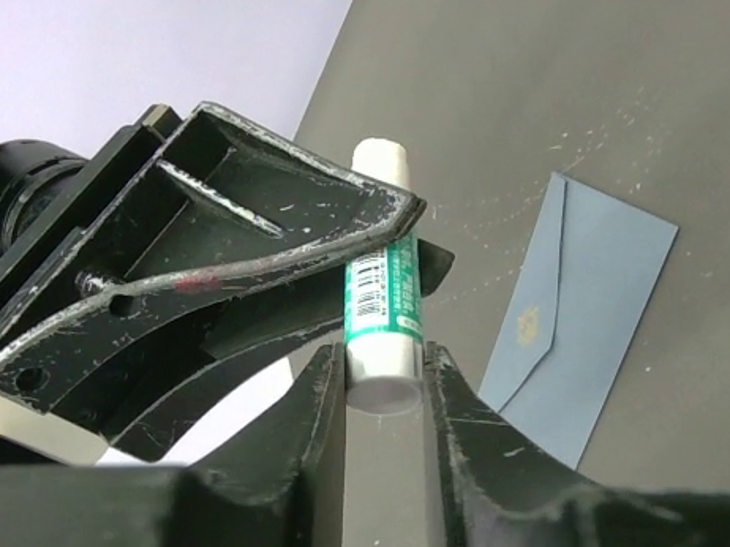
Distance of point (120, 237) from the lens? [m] 0.179 m
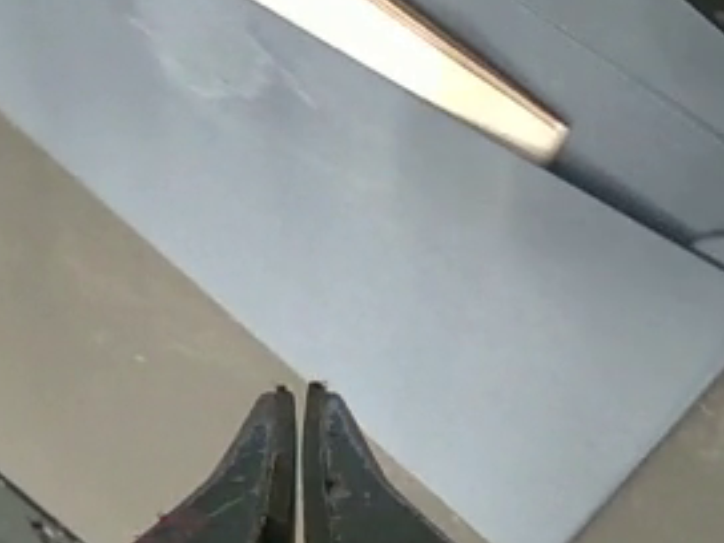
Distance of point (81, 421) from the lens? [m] 0.337 m
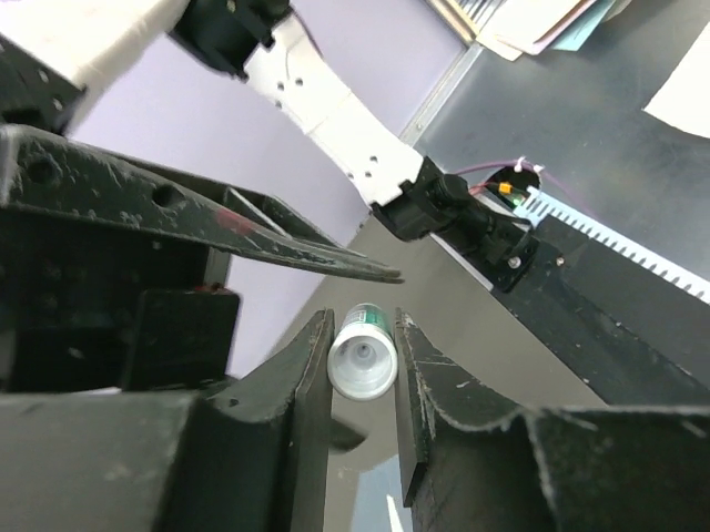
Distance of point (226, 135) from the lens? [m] 0.694 m
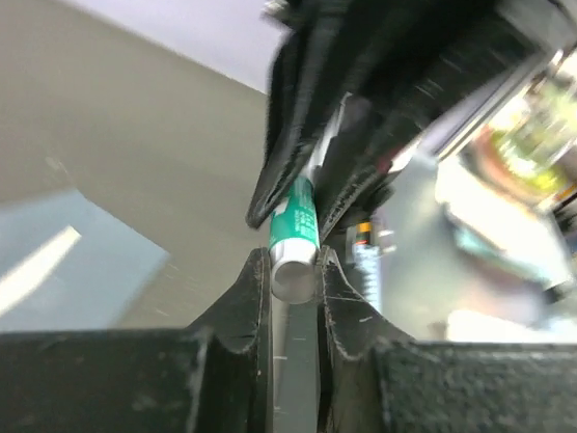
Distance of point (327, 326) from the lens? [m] 0.083 m
